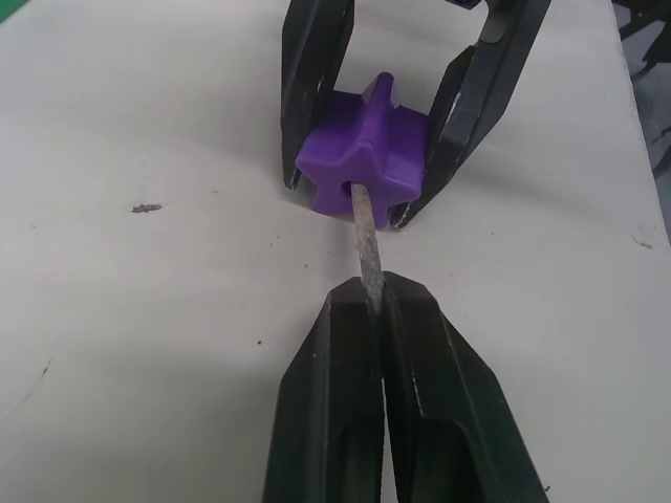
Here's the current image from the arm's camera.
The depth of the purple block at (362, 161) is 10.2 centimeters.
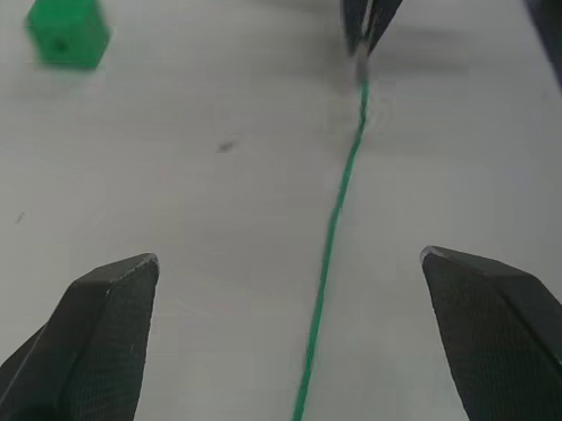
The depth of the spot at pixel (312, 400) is 14.8 centimeters.
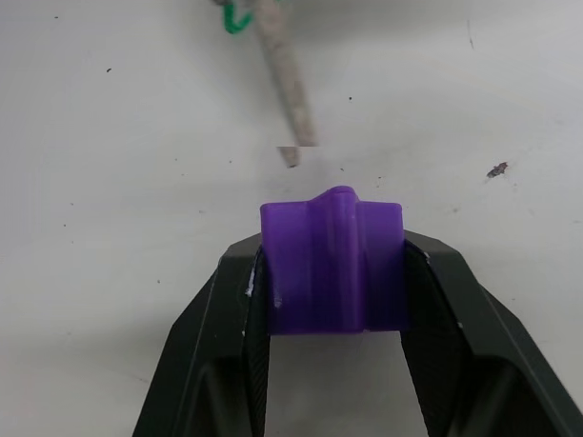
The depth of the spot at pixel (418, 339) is 7.4 centimeters.
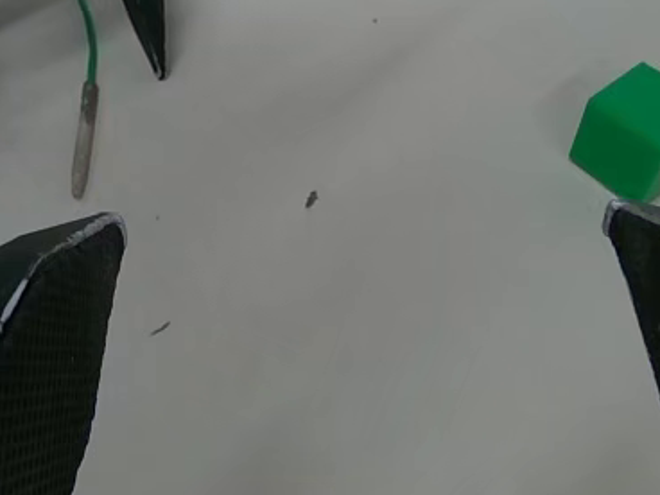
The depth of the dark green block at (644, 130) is 21.7 centimeters.
